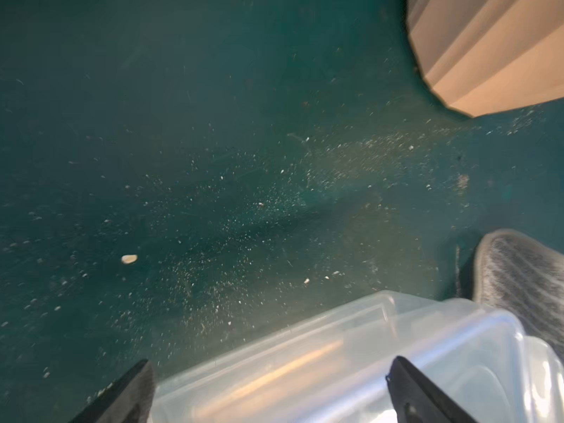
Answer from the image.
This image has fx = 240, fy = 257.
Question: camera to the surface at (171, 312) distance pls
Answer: about 15.1 centimeters

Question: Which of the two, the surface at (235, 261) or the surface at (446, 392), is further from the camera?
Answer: the surface at (446, 392)

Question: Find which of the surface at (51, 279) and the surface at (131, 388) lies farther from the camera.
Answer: the surface at (51, 279)

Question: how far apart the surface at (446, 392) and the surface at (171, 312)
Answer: about 26.0 centimeters

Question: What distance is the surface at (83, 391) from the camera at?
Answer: about 13.1 centimeters

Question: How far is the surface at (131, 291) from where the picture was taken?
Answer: about 14.4 centimeters

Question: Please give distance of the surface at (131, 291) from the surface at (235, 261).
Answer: about 6.8 centimeters

